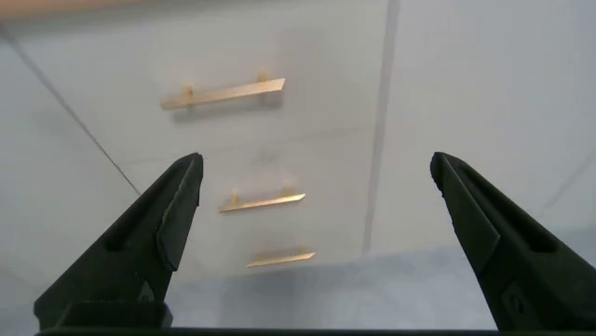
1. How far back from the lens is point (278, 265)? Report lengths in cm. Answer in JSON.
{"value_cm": 75.8}
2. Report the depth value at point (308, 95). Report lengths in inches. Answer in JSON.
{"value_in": 15.6}
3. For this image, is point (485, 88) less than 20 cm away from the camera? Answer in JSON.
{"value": false}
